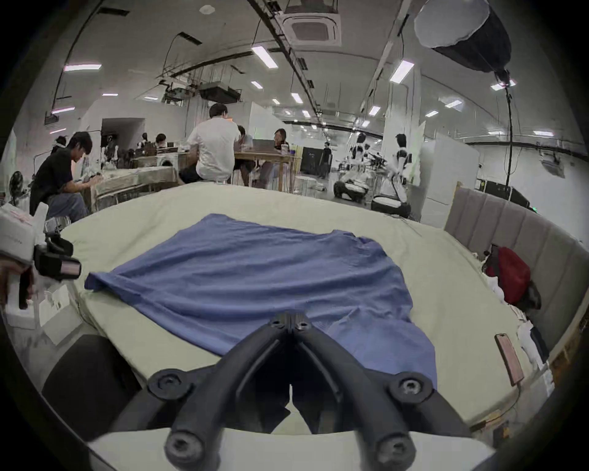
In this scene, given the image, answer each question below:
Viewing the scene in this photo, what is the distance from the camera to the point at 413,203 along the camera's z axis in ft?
9.657

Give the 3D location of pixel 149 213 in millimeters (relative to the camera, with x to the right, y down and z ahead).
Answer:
(-614, -94, 569)

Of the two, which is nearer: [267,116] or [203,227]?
[203,227]

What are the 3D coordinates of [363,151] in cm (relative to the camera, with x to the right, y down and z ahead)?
(141.3, -173.3, 315.8)

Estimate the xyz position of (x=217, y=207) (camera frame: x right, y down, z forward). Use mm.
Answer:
(-339, -124, 721)

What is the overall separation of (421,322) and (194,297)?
17.12 inches

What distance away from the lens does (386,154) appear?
4.778 meters

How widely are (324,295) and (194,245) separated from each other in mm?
334

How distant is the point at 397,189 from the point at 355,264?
2.854 m

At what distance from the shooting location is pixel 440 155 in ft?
6.775

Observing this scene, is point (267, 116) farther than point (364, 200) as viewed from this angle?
Yes

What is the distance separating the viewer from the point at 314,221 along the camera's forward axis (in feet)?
2.322

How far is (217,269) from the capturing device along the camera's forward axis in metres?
0.332

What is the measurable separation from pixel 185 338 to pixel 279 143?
102.86 inches

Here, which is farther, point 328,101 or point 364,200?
point 328,101

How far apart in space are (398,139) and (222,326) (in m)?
3.329

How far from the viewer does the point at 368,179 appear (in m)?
3.677

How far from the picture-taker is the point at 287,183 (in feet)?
8.663

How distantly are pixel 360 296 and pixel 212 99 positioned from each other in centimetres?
801.1

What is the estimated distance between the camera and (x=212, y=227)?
51.9 cm

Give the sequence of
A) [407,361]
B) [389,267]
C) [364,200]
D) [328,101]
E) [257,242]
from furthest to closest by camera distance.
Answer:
[328,101] → [364,200] → [257,242] → [389,267] → [407,361]

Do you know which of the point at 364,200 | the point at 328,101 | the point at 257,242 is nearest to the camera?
the point at 257,242

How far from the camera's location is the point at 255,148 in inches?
84.06
